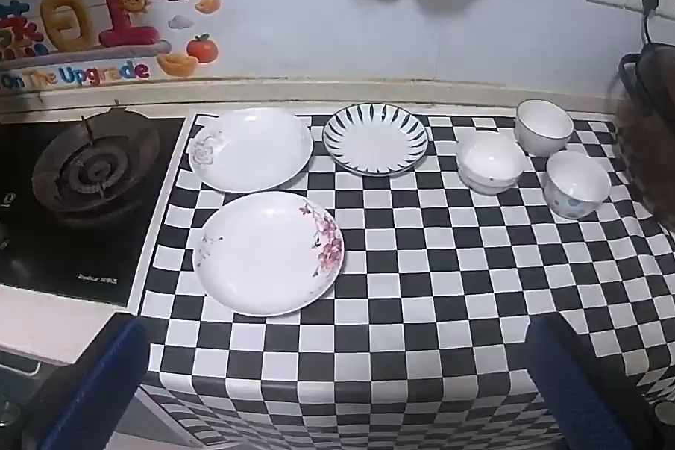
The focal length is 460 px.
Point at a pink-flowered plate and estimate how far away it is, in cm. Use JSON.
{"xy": [268, 254], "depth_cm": 63.0}
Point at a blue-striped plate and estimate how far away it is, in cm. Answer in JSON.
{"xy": [376, 138], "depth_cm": 79.8}
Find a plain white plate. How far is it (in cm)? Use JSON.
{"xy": [253, 149], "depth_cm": 78.2}
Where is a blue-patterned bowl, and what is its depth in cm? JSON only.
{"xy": [577, 184], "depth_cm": 65.5}
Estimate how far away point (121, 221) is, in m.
0.657
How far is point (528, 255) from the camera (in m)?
0.621
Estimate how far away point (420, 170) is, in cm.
74.4
